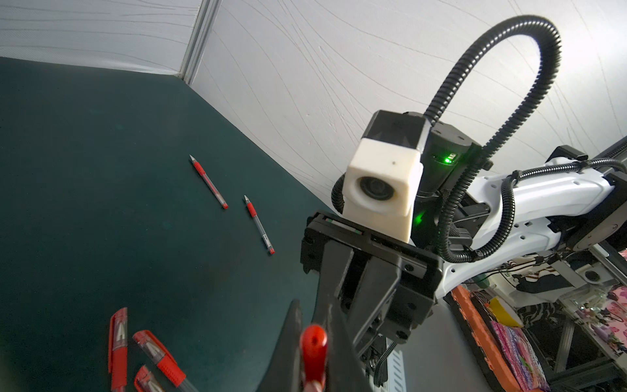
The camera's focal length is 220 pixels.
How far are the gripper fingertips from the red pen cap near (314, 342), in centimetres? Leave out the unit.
2.6
